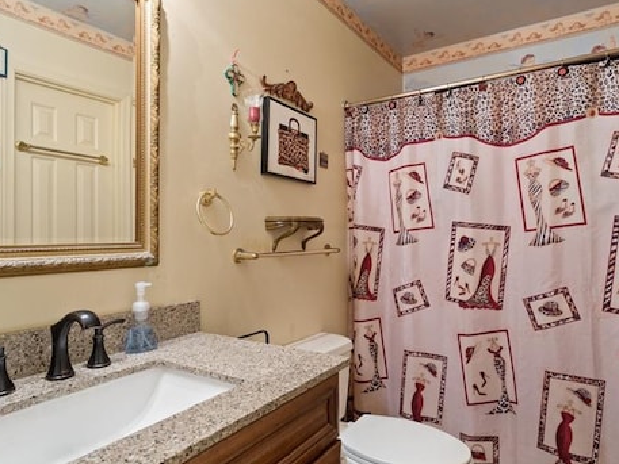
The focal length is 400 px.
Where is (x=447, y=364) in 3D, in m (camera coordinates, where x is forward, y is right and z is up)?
(1.86, 0.64, -0.62)

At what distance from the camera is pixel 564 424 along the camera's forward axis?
1627mm

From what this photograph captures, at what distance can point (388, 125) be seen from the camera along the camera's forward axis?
2.05 meters

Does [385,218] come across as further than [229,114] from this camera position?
Yes

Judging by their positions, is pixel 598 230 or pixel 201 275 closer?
pixel 201 275

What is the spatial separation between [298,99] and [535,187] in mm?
1071

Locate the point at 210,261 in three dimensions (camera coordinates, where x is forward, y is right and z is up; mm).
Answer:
(1347, -334, -101)

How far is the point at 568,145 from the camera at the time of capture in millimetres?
1626

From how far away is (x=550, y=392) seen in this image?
166cm

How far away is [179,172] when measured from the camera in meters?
1.24

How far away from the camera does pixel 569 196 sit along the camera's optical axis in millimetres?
1622

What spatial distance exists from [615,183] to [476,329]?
2.60ft

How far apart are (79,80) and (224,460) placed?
37.4 inches

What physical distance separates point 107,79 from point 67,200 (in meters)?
0.35

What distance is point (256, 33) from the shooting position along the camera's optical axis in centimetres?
156

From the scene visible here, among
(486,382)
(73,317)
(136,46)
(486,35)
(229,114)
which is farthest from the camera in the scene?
(486,35)

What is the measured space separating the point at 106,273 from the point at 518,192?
62.9 inches

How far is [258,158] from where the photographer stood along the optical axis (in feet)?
5.07

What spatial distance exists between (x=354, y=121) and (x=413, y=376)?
133 cm

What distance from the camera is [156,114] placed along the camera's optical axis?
45.2 inches

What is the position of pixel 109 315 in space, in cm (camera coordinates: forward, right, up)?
(103, -52, -22)

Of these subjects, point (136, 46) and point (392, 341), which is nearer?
point (136, 46)

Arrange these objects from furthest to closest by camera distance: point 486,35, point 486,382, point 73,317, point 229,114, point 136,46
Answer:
point 486,35, point 486,382, point 229,114, point 136,46, point 73,317
